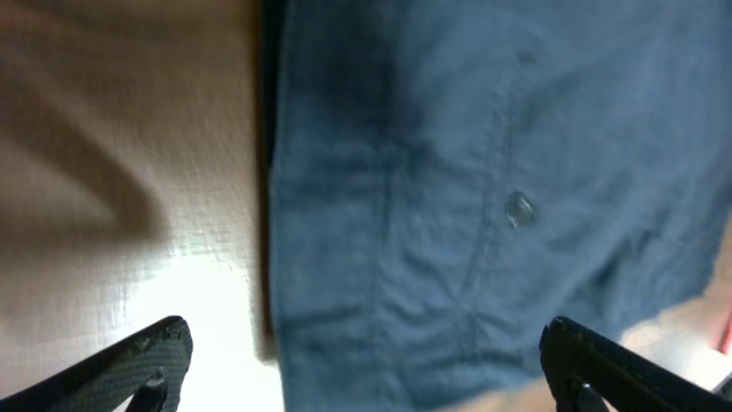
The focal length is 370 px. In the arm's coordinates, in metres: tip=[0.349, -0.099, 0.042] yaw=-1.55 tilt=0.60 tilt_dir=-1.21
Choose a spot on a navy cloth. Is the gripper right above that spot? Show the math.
Navy cloth: at (501, 129)
Going straight down, the gripper lands at: (286, 262)
Offset right in the picture ~ 0.113 m
Offset up in the picture ~ 0.047 m
Picture right, in the arm's axes = (cos(yaw), sin(yaw)) = (cos(-1.55), sin(-1.55)) = (0.021, -1.000)
Picture up, in the arm's axes = (-sin(yaw), cos(yaw)) = (1.000, 0.021)
Move = offset right * picture right + offset up * picture up = 0.113 * (0.021, -1.000) + 0.047 * (1.000, 0.021) = (0.049, -0.112) m
Target = tip + move = (0.349, -0.099) + (0.049, -0.112) = (0.398, -0.211) m
Distance to move = sqrt(0.049**2 + (-0.112)**2) = 0.122 m
Lined up (within 0.02 m)? 0.122 >= 0.02, so no
